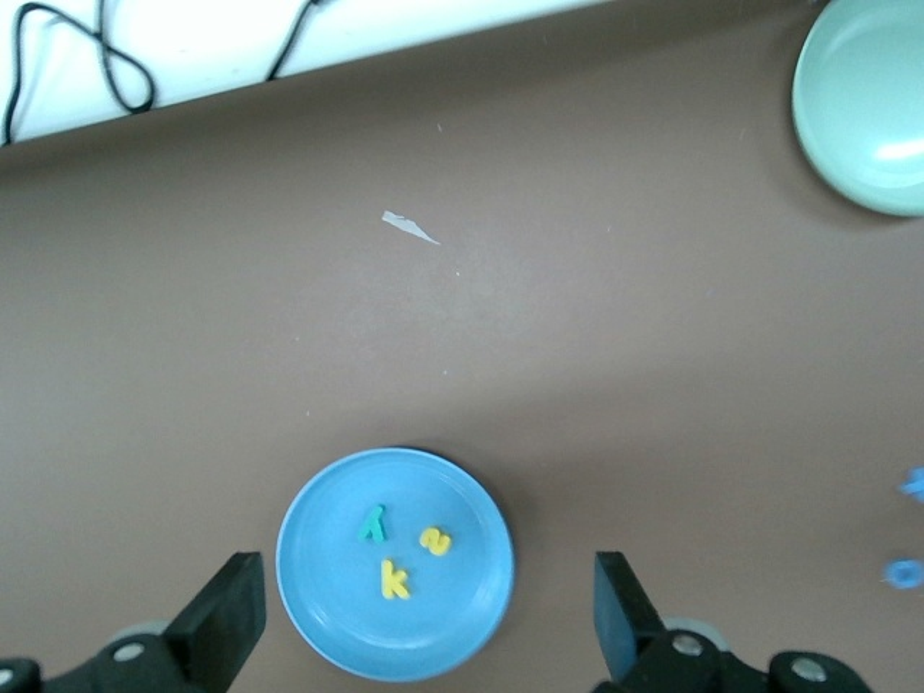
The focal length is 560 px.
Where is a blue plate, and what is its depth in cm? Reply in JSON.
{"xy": [312, 578], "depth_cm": 47.7}
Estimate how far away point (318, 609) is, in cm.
47.5
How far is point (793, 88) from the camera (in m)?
0.458
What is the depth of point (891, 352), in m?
0.477
